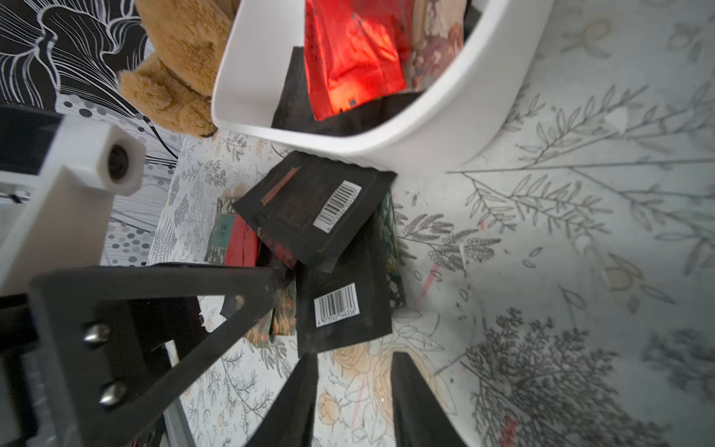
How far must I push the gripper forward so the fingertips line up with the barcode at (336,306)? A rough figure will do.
5 centimetres
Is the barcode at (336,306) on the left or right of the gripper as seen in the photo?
left
